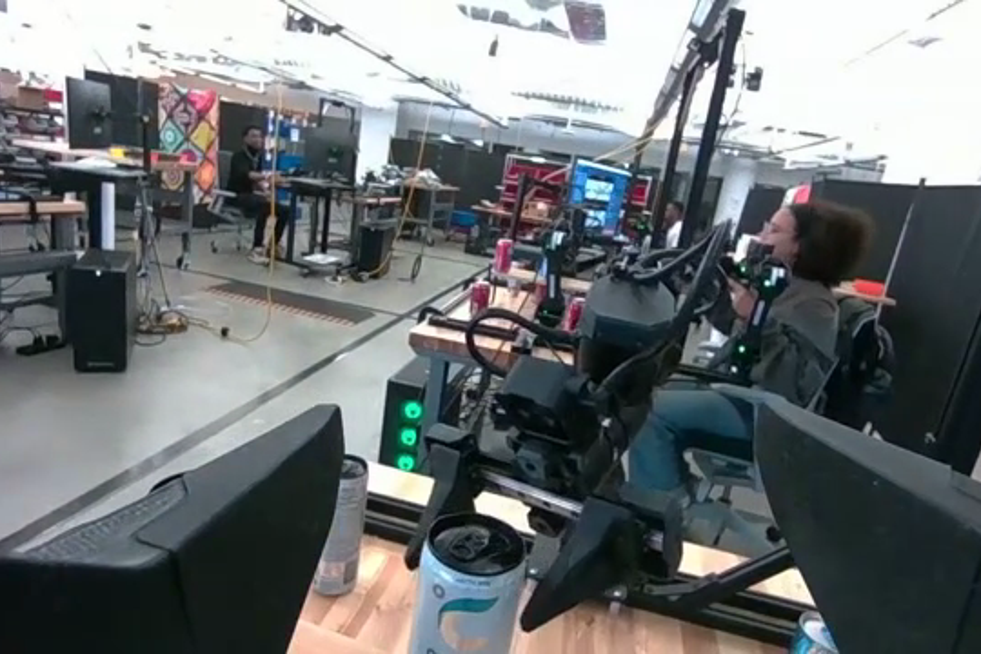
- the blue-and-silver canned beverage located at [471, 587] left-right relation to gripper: left
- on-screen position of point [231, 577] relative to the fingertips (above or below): below
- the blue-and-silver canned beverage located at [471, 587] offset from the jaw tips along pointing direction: 17.5 centimetres
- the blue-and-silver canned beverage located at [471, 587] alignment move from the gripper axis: left by 2.3 centimetres, down by 20.3 centimetres
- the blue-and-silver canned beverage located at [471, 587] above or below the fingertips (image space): below
